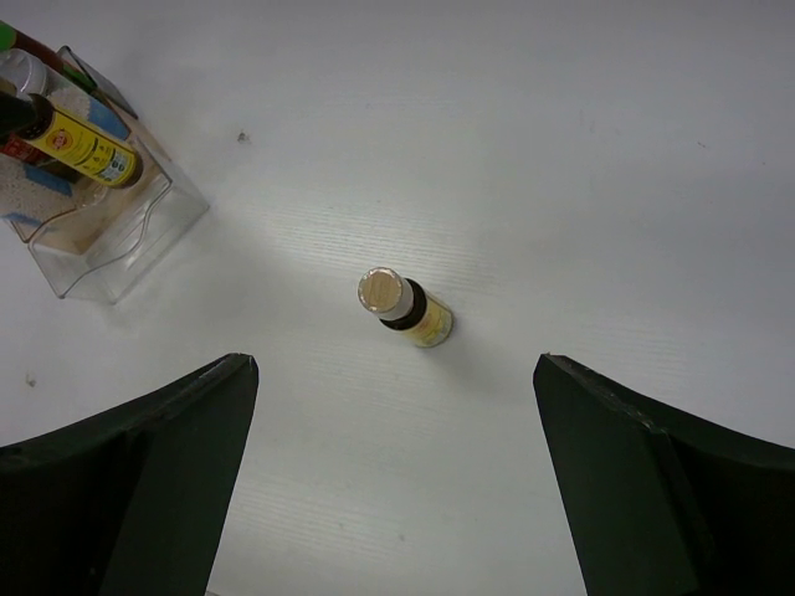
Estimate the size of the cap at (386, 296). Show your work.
Physical span ≈ 3.4 cm
Endpoints: (365, 275), (405, 314)
Apparent span = sqrt((405 - 365)^2 + (314 - 275)^2) = 56 px
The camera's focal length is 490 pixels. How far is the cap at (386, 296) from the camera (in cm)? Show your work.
Depth = focal length * physical span / apparent span = 490 * 3.4 / 56 = 29.8 cm
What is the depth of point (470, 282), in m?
0.425
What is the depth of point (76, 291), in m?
0.479
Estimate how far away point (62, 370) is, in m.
0.524
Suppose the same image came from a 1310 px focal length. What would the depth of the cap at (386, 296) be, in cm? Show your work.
Depth = focal length * physical span / apparent span = 1310 * 3.4 / 56 = 79.5 cm
